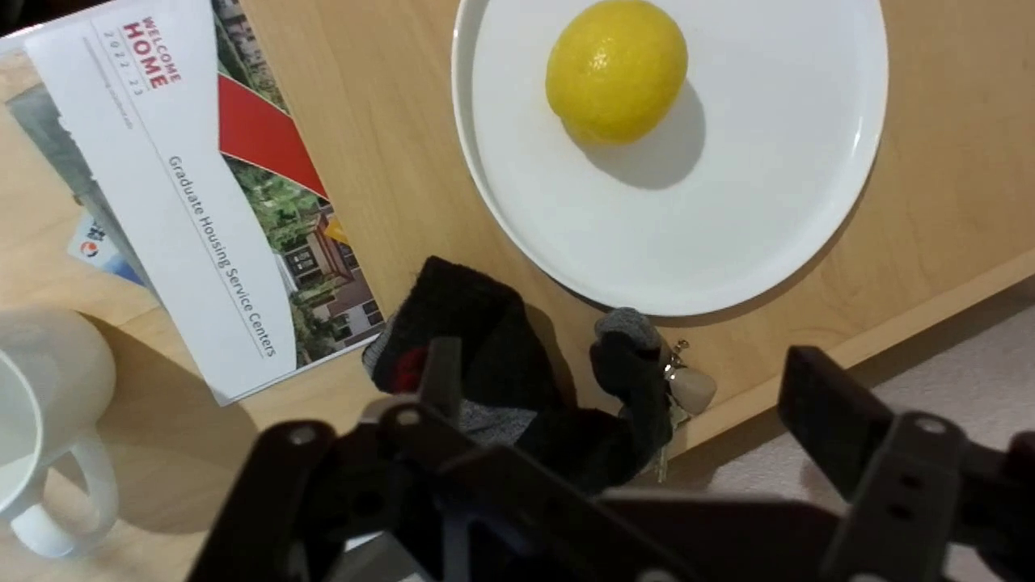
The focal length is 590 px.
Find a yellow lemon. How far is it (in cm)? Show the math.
Location: (617, 72)
Edges: (546, 73), (686, 73)
Span in the image = 686 - 546 = 140 px
Real span ≈ 6.7 cm
Depth = focal length * real span / span in the image = 590 * 6.7 / 140 = 28.2 cm
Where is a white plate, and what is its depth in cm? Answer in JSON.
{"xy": [777, 178], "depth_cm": 36.7}
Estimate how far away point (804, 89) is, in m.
0.361
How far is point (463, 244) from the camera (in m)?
0.338
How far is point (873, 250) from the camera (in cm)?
40.3
